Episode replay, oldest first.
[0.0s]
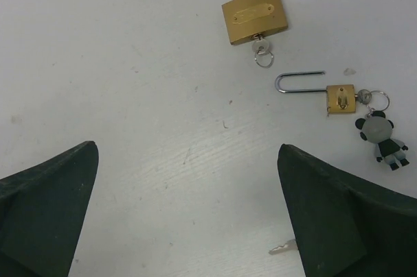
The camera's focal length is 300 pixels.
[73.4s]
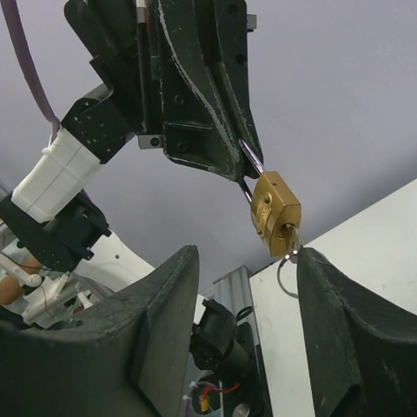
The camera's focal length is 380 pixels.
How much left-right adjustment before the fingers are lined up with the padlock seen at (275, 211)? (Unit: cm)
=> Right: 1.2cm.
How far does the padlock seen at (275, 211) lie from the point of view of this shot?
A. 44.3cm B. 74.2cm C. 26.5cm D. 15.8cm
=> D
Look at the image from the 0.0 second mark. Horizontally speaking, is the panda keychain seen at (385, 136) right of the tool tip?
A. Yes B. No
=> A
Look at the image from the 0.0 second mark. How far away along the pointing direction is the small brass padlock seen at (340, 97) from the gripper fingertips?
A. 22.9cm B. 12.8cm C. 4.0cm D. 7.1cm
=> B
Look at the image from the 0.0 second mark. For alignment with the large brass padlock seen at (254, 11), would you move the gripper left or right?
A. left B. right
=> B
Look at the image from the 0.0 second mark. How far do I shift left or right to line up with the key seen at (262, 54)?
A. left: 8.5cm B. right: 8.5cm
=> B
